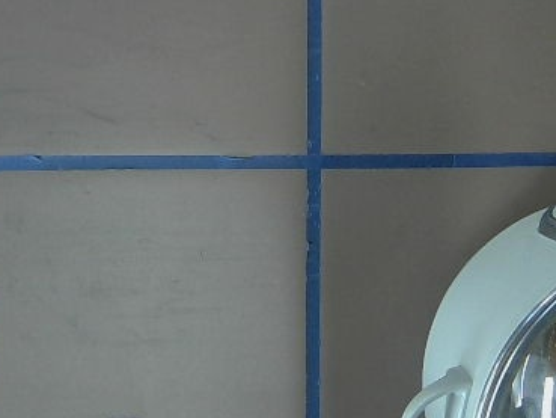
Comparing the pot at (473, 314) with the point at (121, 414), the nearer to the camera is the pot at (473, 314).
From the viewpoint of this photo, the point at (23, 263) is 49.7 cm away.
The image puts the point at (88, 139) at a depth of 48.2 cm.
The straight-line distance between the pot at (473, 314) and the point at (213, 18) is 25.5 cm.
The distance from the camera to the point at (377, 32) is 46.8 cm.
Measured from the camera, the point at (425, 166) is 48.3 cm away.
From the lens, the point at (213, 18) is about 46.7 cm away.
